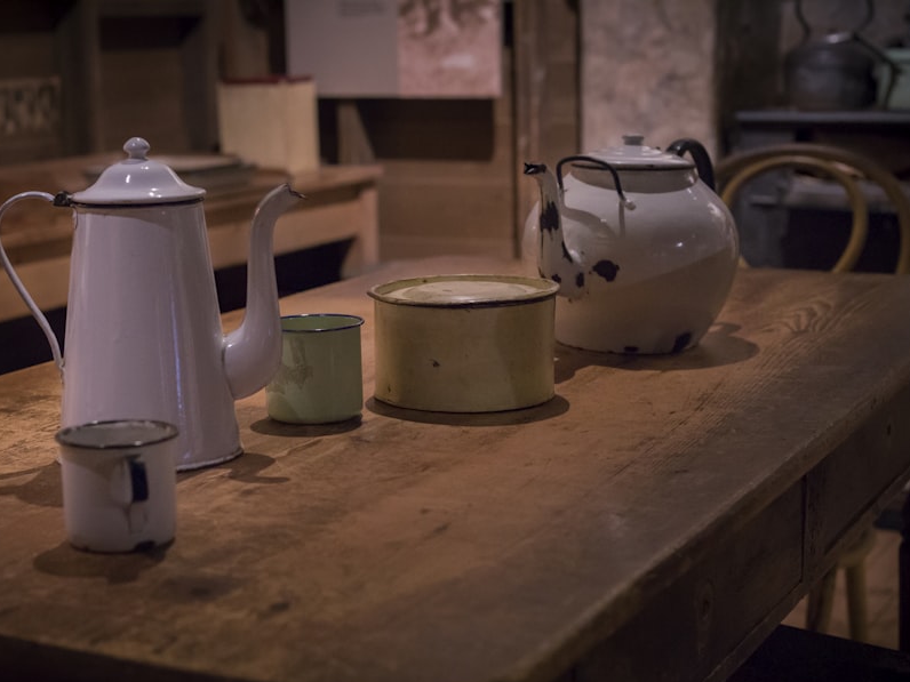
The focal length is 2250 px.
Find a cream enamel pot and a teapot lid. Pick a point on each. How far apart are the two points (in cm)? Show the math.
Cream enamel pot: pixel (463, 342), depth ≈ 179.9 cm
Teapot lid: pixel (137, 182), depth ≈ 167.3 cm
Difference in the image plane ≈ 27.5 cm
Depth difference = 179.9 − 167.3 = 12.6 cm
Straight-line distance = √(difference in the image plane² + depth difference²) = √(27.5² + 12.6²) = 30.2 cm
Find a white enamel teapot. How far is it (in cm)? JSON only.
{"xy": [158, 309], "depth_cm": 165.4}
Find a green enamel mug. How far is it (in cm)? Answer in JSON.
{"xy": [318, 370], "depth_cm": 179.3}
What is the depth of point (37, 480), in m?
1.680
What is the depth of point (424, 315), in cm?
179.8
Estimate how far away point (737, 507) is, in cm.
157.5
